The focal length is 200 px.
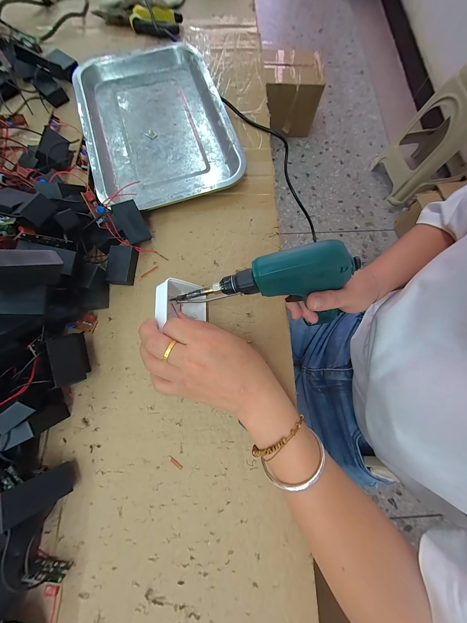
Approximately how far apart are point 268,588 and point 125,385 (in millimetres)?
245

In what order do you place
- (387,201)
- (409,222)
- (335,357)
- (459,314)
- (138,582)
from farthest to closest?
(387,201), (409,222), (335,357), (138,582), (459,314)

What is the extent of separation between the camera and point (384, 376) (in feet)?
0.683

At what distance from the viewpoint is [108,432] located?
8.68 inches

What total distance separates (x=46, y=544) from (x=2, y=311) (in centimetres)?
23.6

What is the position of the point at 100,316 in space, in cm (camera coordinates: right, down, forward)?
(-16.8, 0.7, 24.8)

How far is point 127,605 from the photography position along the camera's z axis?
0.187 metres

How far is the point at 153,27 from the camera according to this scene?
0.352 m

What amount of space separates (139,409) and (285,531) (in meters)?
0.197

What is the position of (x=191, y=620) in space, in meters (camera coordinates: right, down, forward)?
(-0.039, 0.290, 0.185)

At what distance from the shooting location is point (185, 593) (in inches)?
7.46

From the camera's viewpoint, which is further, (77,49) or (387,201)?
(387,201)

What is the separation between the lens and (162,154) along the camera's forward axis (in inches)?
11.89

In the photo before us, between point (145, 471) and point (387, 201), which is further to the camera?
point (387, 201)

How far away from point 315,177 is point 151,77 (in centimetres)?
129.0

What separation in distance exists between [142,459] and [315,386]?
0.289 metres

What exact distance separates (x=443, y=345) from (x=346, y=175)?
63.05 inches

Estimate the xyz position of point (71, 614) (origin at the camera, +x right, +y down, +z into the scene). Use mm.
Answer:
(-154, 289, 187)

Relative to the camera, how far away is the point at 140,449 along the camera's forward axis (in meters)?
0.216

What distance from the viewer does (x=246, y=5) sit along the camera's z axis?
39.2 cm

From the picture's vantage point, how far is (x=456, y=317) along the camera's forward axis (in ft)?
0.549

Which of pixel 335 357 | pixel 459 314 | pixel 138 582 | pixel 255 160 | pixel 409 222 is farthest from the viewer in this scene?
pixel 409 222

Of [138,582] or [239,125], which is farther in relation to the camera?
[239,125]
